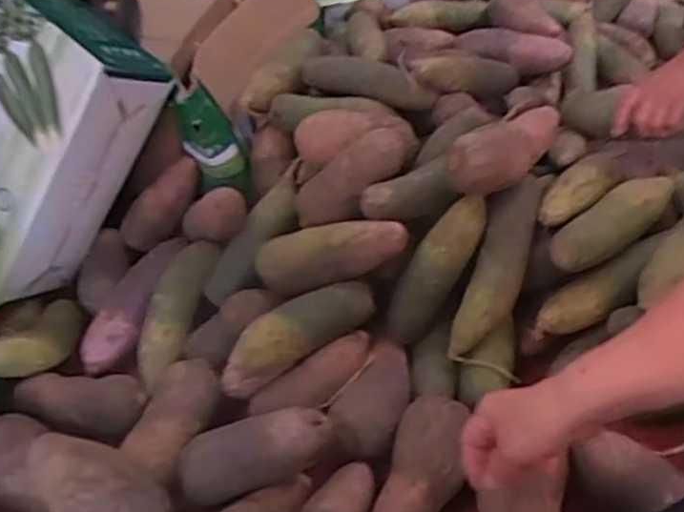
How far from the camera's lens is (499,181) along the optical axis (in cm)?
75.5

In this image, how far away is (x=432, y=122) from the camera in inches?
38.52

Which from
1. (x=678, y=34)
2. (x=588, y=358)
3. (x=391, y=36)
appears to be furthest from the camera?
(x=678, y=34)

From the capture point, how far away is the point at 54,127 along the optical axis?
0.774 metres

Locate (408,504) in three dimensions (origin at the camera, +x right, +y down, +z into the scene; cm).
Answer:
(6.4, 24.0, 66.1)

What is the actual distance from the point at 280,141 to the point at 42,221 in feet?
1.017

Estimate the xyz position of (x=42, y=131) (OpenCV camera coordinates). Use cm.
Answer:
(-34.0, -14.2, 78.2)

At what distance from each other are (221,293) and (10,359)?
9.84 inches

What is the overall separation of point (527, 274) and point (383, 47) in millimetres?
400

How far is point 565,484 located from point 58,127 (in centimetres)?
65.4

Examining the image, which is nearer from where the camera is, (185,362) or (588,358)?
(588,358)

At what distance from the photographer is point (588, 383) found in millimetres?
466

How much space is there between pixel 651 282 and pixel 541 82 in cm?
51.6

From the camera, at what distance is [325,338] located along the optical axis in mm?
774

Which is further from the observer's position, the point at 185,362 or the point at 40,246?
the point at 40,246

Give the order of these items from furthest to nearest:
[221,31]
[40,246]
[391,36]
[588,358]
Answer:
[391,36] > [221,31] > [40,246] > [588,358]

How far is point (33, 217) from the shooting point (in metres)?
0.818

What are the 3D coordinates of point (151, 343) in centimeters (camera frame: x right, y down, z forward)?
(-21.9, 10.1, 78.9)

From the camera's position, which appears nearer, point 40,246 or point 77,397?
point 77,397

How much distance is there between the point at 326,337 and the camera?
2.540 feet

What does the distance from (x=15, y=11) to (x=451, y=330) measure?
0.600 meters

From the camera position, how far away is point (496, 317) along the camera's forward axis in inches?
29.55

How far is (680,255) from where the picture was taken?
28.85 inches
